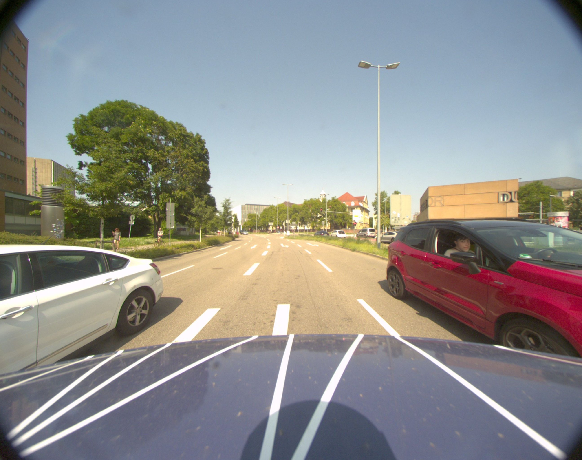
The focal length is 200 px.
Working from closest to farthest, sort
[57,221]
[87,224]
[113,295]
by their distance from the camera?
[113,295] < [57,221] < [87,224]

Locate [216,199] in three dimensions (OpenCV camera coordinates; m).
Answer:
(-12.95, -5.55, 34.81)

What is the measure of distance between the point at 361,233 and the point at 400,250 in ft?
113

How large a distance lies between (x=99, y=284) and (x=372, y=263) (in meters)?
9.37

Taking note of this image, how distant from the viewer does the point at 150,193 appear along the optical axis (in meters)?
28.4

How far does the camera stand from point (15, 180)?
3589 centimetres

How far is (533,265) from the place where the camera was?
2.72 metres

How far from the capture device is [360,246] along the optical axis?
13516 millimetres

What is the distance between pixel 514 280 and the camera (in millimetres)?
2066

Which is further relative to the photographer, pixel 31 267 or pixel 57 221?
pixel 57 221

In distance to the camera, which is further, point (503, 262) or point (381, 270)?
point (381, 270)

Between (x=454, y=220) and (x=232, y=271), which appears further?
(x=454, y=220)

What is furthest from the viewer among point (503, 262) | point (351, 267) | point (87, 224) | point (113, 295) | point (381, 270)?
point (87, 224)

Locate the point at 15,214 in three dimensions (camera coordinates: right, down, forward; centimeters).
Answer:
(-2538, -160, 1874)

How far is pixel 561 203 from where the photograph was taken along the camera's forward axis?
2927 inches

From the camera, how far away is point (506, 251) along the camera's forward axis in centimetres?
308

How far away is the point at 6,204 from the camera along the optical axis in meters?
17.7

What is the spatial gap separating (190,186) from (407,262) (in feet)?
96.3

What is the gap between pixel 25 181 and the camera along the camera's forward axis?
3855cm

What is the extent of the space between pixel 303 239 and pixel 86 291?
28.9 meters

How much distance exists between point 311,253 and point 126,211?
35.5 feet

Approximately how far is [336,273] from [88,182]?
37.1 ft

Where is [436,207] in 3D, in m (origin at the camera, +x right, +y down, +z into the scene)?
(20.43, -3.46, 28.88)
